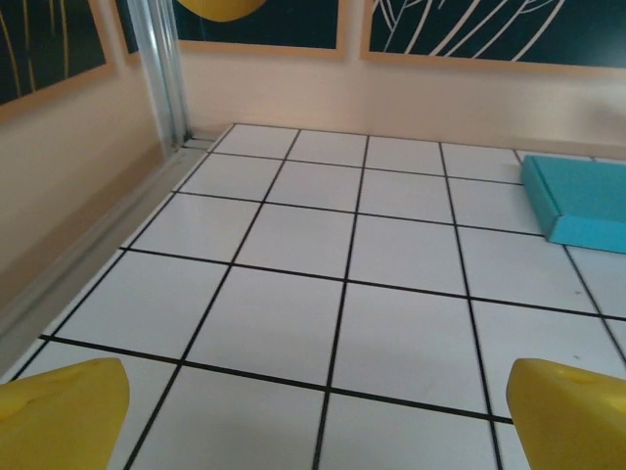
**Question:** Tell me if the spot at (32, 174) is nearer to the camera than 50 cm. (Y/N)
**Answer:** Y

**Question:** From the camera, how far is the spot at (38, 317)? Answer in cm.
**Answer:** Roughly 28.9 cm

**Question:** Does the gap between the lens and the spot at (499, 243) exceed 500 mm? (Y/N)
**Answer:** N

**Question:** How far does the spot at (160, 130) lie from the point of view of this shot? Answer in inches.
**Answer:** Roughly 22.2 in

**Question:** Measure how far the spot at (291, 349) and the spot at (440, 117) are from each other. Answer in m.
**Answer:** Roughly 0.396 m

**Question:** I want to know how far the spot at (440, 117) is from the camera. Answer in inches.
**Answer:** Roughly 20.5 in

